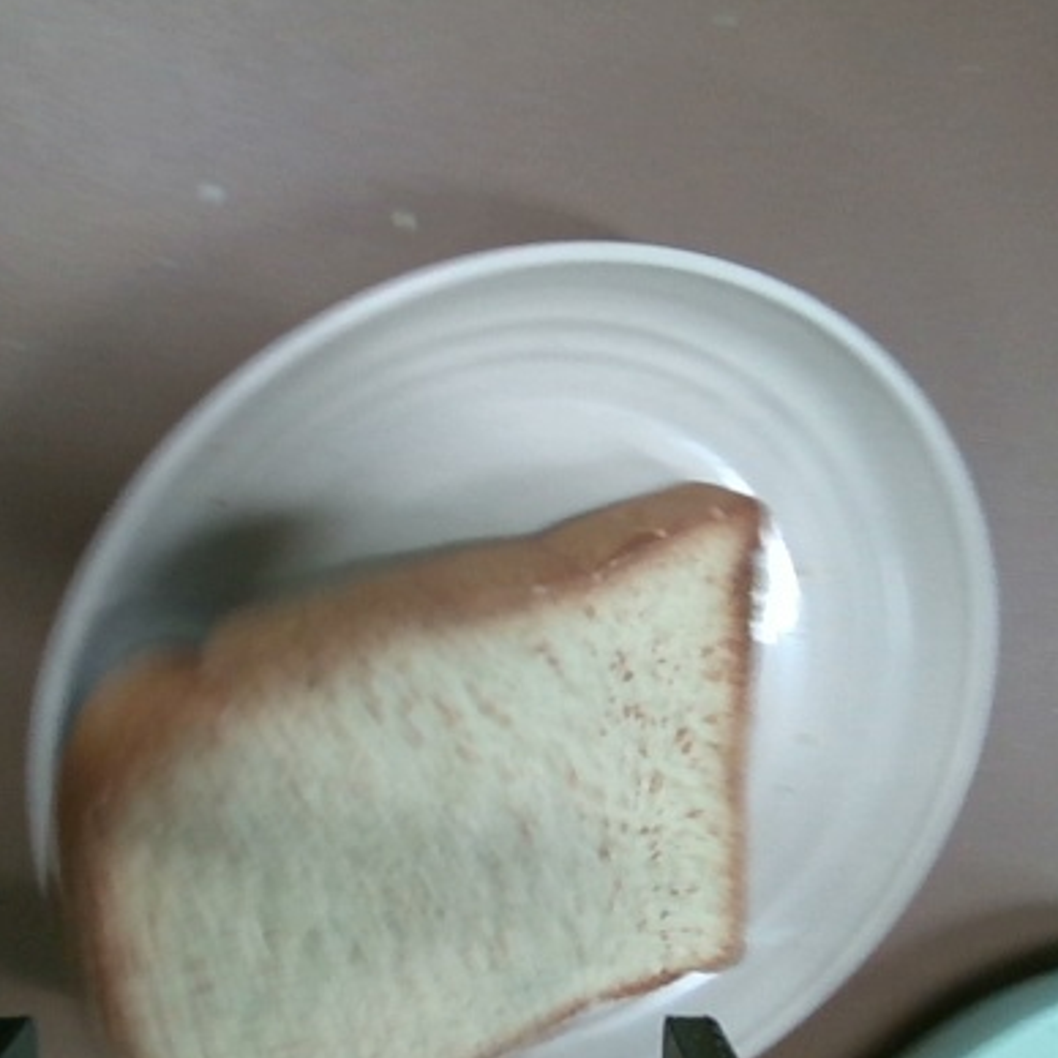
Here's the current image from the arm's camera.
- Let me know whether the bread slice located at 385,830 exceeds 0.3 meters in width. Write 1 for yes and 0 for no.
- 0
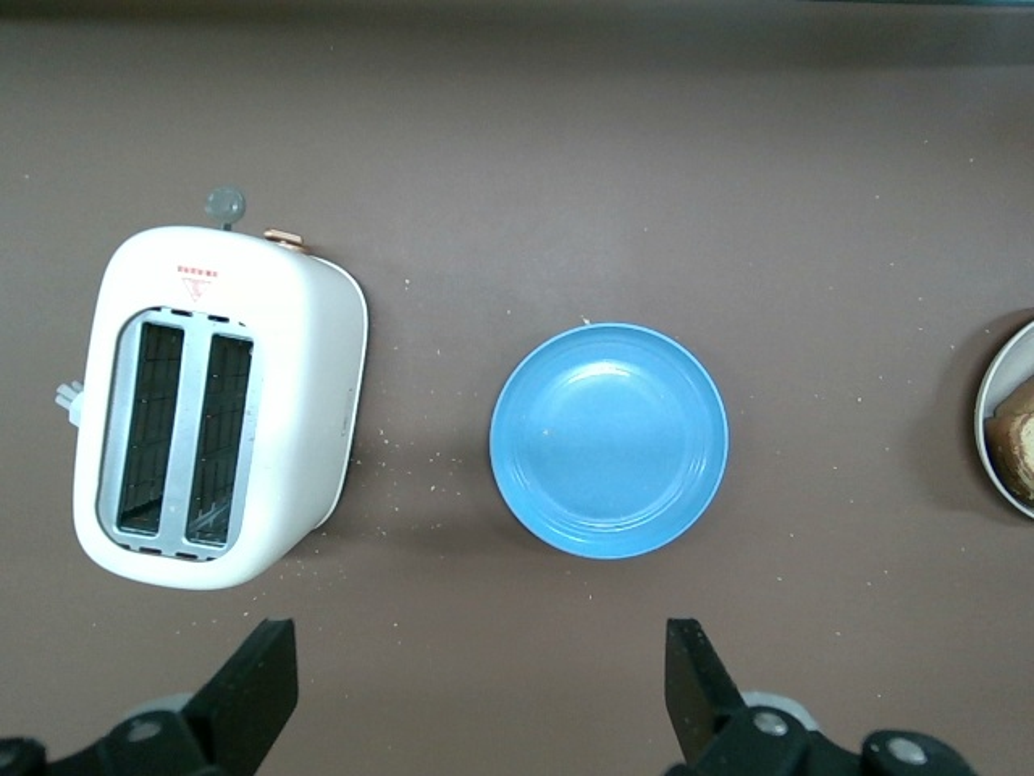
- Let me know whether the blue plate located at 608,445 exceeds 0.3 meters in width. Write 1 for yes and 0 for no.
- 0
